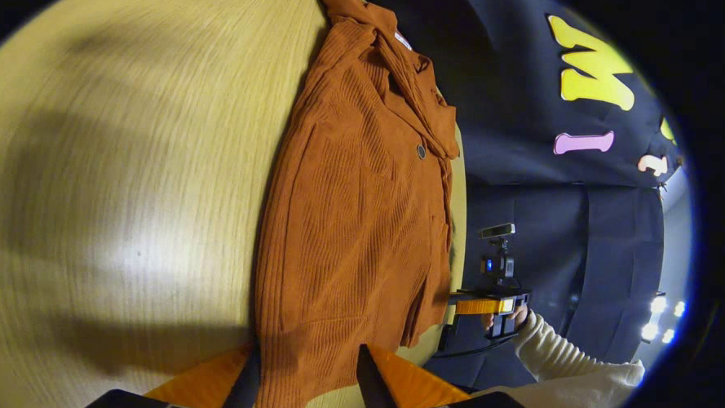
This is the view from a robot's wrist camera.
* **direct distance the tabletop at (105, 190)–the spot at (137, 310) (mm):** 62
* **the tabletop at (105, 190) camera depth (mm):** 67
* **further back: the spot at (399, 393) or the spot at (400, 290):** spot at (400, 290)
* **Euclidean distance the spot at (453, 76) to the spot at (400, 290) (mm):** 578
